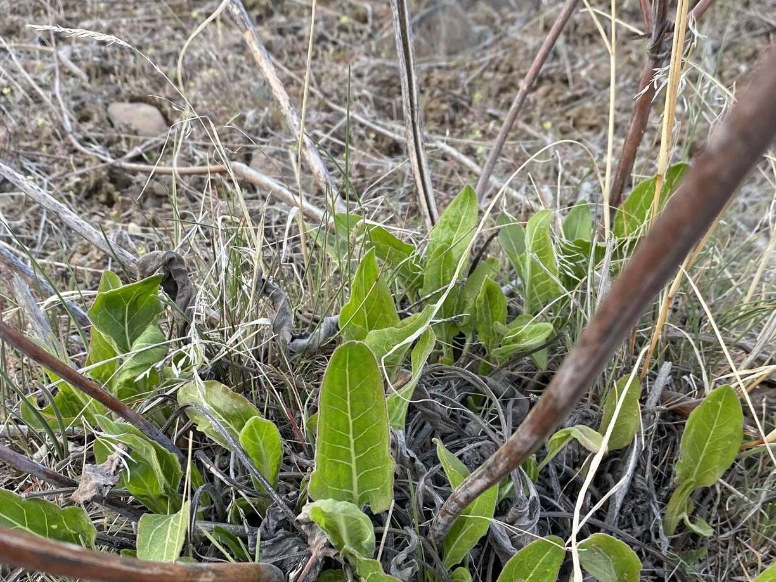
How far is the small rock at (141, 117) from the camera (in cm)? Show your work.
Edge pixels: (108, 118), (165, 120)
True size ≈ 4.5 cm
Size in pixels = √((165 − 108)² + (120 − 118)²) = 57 px
Focal length ≈ 990 px
Distance from the camera = focal length × true size / size in pixels = 990 × 4.5 / 57 = 78.2 cm
